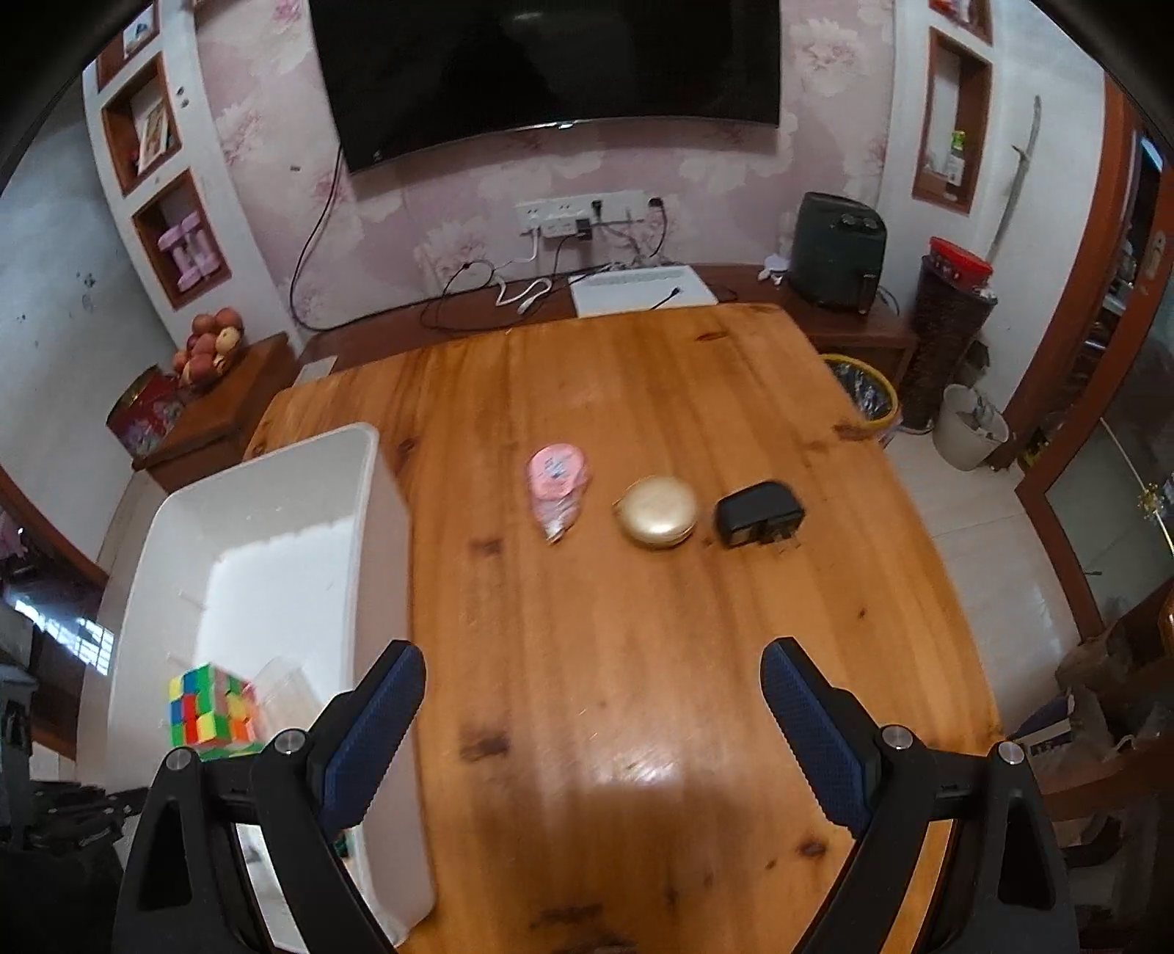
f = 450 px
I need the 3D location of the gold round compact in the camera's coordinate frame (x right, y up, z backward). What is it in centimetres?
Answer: (4.3, 0.7, -30.8)
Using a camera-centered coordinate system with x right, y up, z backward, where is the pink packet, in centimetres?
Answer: (-2.7, 2.4, -32.6)
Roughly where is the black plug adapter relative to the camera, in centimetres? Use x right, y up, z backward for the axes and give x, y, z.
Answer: (11.0, 0.3, -28.9)
